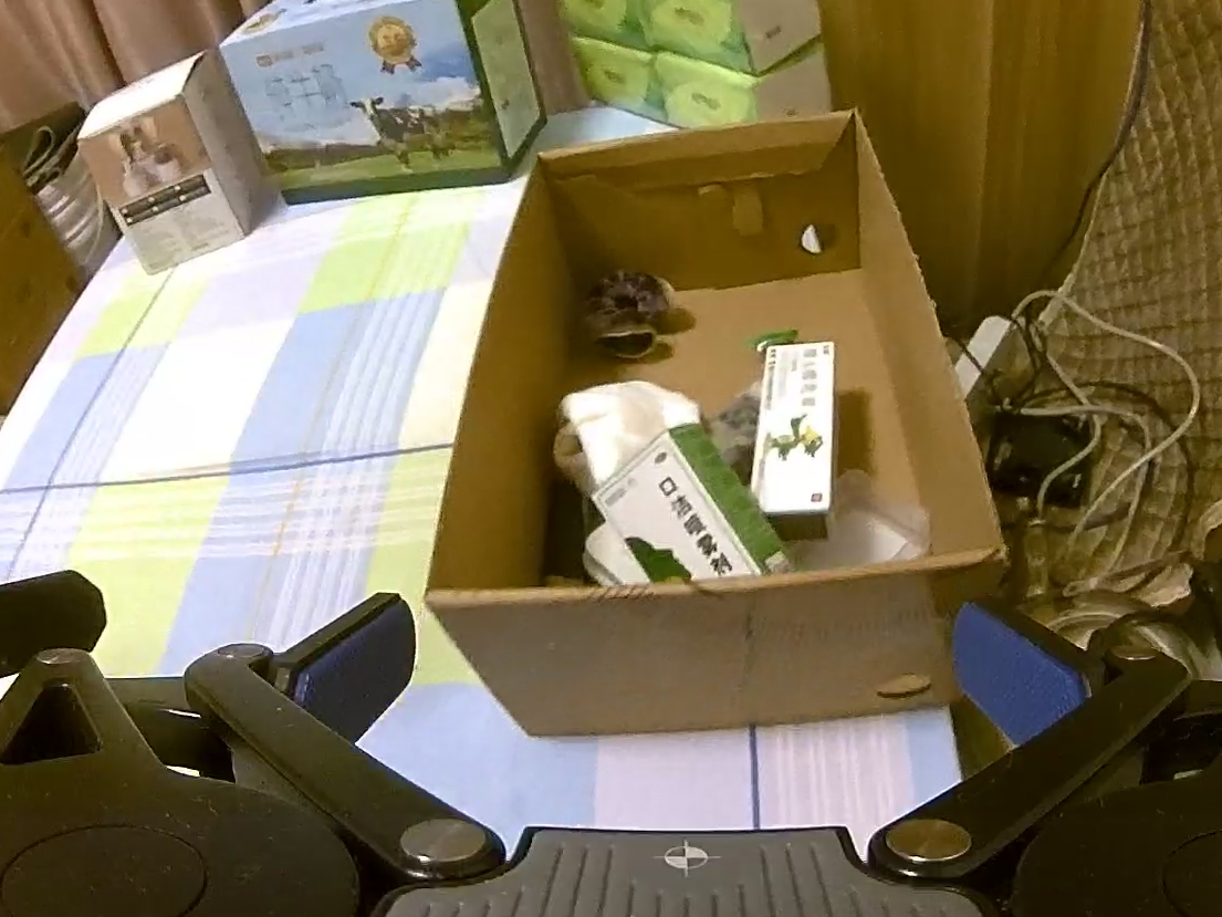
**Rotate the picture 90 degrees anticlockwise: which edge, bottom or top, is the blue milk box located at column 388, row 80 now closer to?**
Bottom.

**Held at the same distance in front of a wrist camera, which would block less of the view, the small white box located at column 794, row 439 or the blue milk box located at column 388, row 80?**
The small white box.

